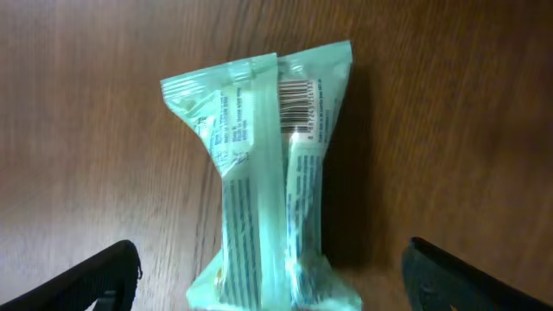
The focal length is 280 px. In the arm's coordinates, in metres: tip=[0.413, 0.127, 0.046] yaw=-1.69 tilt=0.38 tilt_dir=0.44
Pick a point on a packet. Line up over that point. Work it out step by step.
Packet: pixel (221, 98)
Where the gripper would land: (281, 241)
Gap right in the picture ≈ -0.026 m
Gap up in the picture ≈ 0.054 m
Picture right, in the arm's axes = (cos(yaw), sin(yaw)) = (cos(-1.69), sin(-1.69)) = (-0.119, -0.993)
Picture up, in the arm's axes = (-sin(yaw), cos(yaw)) = (0.993, -0.119)
Move = gap right × picture right + gap up × picture up = -0.026 × (-0.119, -0.993) + 0.054 × (0.993, -0.119) = (0.057, 0.019) m
Goal = tip + move = (0.413, 0.127) + (0.057, 0.019) = (0.470, 0.146) m
Distance to move = √(0.057² + 0.019²) = 0.060 m
Already lined up (within 0.02 m)? 0.060 ≥ 0.02, so no
